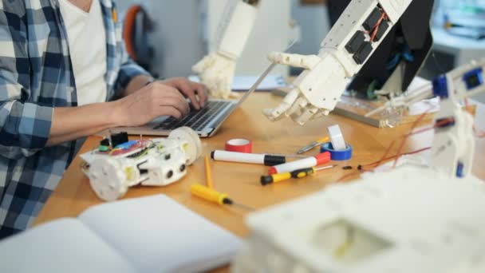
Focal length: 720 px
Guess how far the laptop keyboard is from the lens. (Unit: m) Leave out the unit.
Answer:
1.50
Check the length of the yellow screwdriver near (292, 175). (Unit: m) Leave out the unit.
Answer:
0.12
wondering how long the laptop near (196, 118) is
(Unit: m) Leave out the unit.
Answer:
0.41
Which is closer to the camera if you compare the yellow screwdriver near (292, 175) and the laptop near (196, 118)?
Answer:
yellow screwdriver
